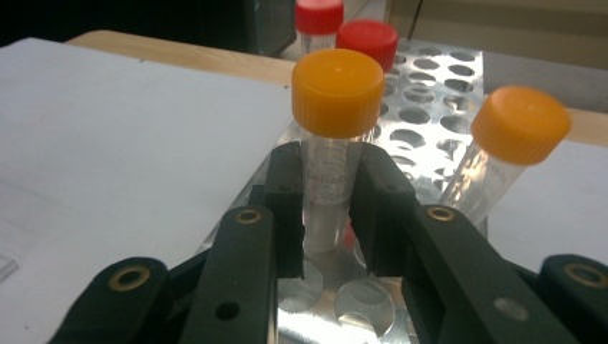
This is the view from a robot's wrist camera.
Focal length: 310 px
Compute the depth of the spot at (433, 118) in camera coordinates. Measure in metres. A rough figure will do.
Somewhere near 0.18 metres.

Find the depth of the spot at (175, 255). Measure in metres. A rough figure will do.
Close to 0.19 metres.

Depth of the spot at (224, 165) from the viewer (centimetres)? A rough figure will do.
Roughly 25 centimetres from the viewpoint.

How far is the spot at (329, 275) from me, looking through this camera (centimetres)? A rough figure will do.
It's roughly 11 centimetres from the lens.

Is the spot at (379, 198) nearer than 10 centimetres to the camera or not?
Yes.

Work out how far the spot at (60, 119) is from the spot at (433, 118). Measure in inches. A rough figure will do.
Looks like 13 inches.

